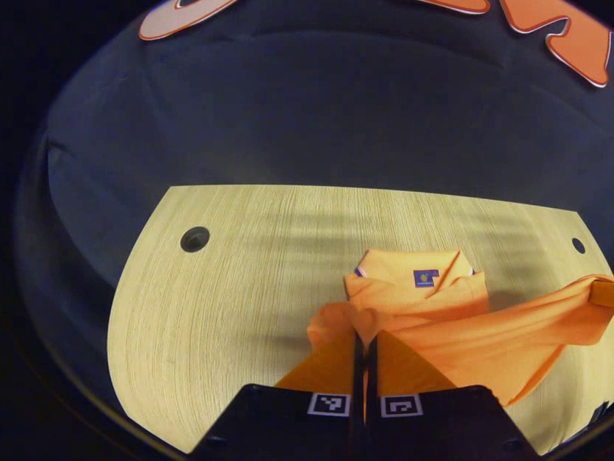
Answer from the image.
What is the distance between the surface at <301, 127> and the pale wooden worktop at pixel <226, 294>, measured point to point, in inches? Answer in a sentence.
From the surface at <301, 127> to the pale wooden worktop at pixel <226, 294> it is 11.9 inches.
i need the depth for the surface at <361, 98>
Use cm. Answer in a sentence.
The estimated depth of the surface at <361, 98> from the camera is 27.1 centimetres.
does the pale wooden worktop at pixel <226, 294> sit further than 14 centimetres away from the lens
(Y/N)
Y
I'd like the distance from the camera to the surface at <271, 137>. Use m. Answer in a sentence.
The surface at <271, 137> has a depth from the camera of 0.357 metres.
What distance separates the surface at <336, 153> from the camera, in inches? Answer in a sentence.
The surface at <336, 153> appears at a camera distance of 14.7 inches.
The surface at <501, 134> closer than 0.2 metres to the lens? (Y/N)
N
